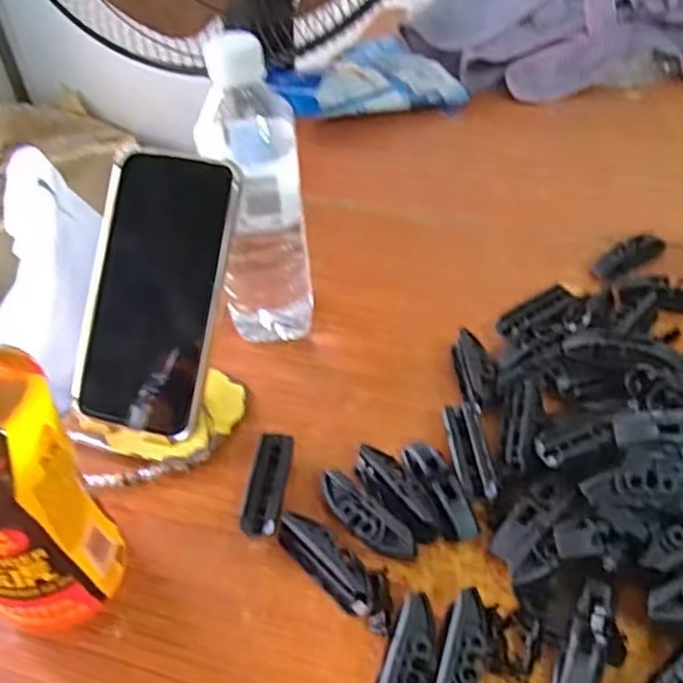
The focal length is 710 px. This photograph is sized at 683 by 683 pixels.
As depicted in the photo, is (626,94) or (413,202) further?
(626,94)

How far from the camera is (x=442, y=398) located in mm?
485

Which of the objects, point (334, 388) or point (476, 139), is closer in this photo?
point (334, 388)

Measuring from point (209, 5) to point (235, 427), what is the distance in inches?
14.33

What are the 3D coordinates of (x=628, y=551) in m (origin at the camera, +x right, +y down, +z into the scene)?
(0.150, 0.110, 0.370)

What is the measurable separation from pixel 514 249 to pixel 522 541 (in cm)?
30.4

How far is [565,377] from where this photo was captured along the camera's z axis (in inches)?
18.60

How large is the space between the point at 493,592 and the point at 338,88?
558 millimetres

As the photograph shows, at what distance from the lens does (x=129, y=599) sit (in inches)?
15.36

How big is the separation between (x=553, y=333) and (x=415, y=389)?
10.4 centimetres

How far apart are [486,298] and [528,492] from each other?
0.203 m

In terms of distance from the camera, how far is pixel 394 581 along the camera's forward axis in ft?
1.268

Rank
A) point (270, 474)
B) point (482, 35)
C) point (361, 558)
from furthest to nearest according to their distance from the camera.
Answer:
1. point (482, 35)
2. point (270, 474)
3. point (361, 558)

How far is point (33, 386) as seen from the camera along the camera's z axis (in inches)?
12.07

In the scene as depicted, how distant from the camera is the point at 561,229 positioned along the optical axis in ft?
2.069

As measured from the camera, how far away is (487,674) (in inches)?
13.68

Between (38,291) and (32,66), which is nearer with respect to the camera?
(38,291)

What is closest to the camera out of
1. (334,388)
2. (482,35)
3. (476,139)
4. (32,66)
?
(334,388)

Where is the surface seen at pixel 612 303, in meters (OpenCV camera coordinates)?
(0.202, -0.028, 0.529)

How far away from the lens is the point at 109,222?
439 mm

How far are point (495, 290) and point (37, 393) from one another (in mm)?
379

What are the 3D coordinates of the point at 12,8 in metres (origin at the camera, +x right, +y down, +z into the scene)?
(-0.594, -0.603, 1.282)

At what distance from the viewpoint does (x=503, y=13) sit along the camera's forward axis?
0.821 m
